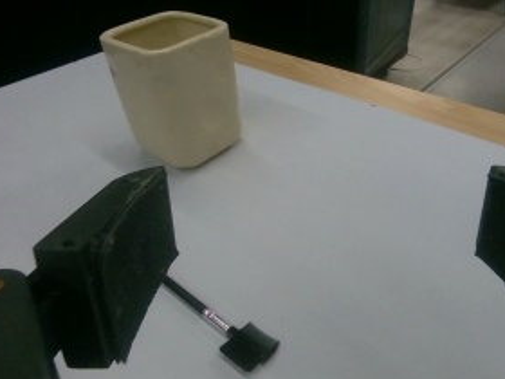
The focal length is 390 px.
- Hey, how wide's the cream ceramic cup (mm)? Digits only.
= 99
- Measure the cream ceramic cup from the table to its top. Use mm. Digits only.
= 109
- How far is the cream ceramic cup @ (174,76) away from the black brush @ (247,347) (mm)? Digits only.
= 196
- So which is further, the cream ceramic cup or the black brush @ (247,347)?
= cream ceramic cup
